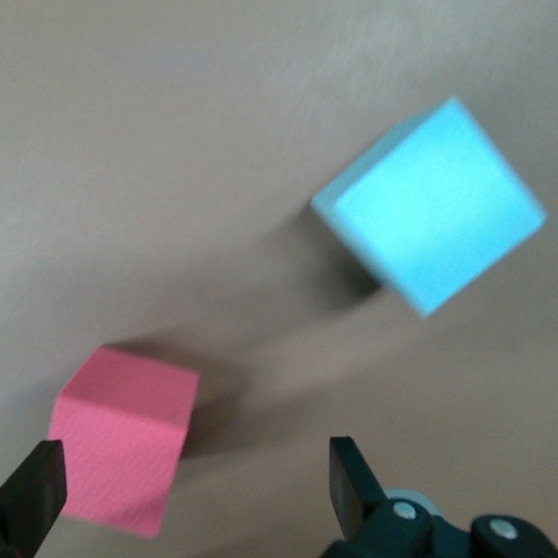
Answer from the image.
Operator: If the fingertips moved straight toward the light-blue cube at (429, 204) and could travel 20 centimeters, would they reach it?
Robot: Yes.
Operator: Should the red block at (126, 453) be slid right or left to be centred horizontally, assuming the camera doesn't move?
Robot: right
Operator: In the picture, does the path from the red block at (126, 453) to the light-blue cube at (429, 204) go down or up?
Robot: up
Operator: i'm wondering: would 6 centimeters forward take the fingertips past the red block at (126, 453)?
Robot: Yes.
